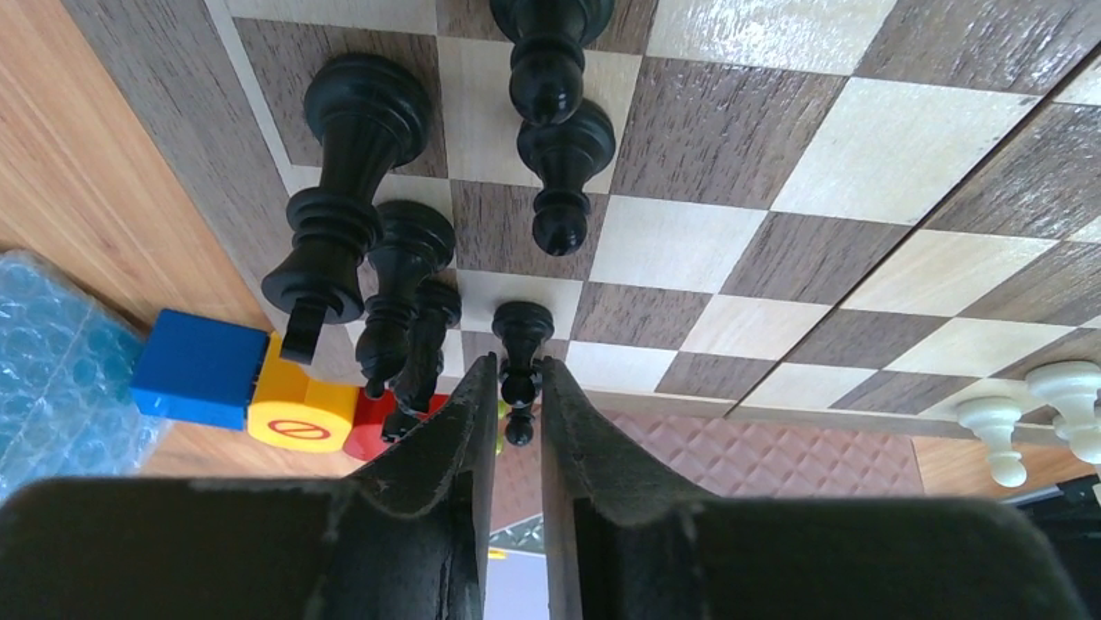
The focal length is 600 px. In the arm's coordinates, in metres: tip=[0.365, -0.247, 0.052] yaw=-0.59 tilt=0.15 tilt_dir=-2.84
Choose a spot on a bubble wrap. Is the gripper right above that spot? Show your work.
Bubble wrap: at (36, 418)
Where the gripper would land: (524, 320)
Error right in the image ≈ -0.156 m
Error up in the image ≈ -0.051 m
Image right, in the arm's axes = (cos(yaw), sin(yaw)) = (cos(-0.59), sin(-0.59)) = (0.831, -0.556)
Image up, in the arm's axes = (-sin(yaw), cos(yaw)) = (0.556, 0.831)
Move = error right × image right + error up × image up = -0.156 × (0.831, -0.556) + (-0.051) × (0.556, 0.831) = (-0.158, 0.044) m
Goal = tip + move = (0.365, -0.247) + (-0.158, 0.044) = (0.207, -0.203) m
Distance to move = √((-0.158)² + 0.044²) = 0.164 m
Lined up (within 0.02 m)? 0.164 ≥ 0.02, so no
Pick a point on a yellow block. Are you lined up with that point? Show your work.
Yellow block: at (300, 415)
Where the gripper would land: (524, 320)
Error right in the image ≈ -0.081 m
Error up in the image ≈ -0.075 m
Image right, in the arm's axes = (cos(yaw), sin(yaw)) = (cos(-0.59), sin(-0.59)) = (0.831, -0.556)
Image up, in the arm's axes = (-sin(yaw), cos(yaw)) = (0.556, 0.831)
Move = error right × image right + error up × image up = -0.081 × (0.831, -0.556) + (-0.075) × (0.556, 0.831) = (-0.109, -0.017) m
Goal = tip + move = (0.365, -0.247) + (-0.109, -0.017) = (0.256, -0.264) m
Distance to move = √((-0.109)² + (-0.017)²) = 0.110 m
Lined up (within 0.02 m)? 0.110 ≥ 0.02, so no
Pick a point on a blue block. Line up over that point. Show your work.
Blue block: at (194, 378)
Where the gripper would land: (524, 320)
Error right in the image ≈ -0.119 m
Error up in the image ≈ -0.064 m
Image right, in the arm's axes = (cos(yaw), sin(yaw)) = (cos(-0.59), sin(-0.59)) = (0.831, -0.556)
Image up, in the arm's axes = (-sin(yaw), cos(yaw)) = (0.556, 0.831)
Move = error right × image right + error up × image up = -0.119 × (0.831, -0.556) + (-0.064) × (0.556, 0.831) = (-0.134, 0.013) m
Goal = tip + move = (0.365, -0.247) + (-0.134, 0.013) = (0.231, -0.234) m
Distance to move = √((-0.134)² + 0.013²) = 0.135 m
Lined up before moving (within 0.02 m)? 0.135 ≥ 0.02, so no
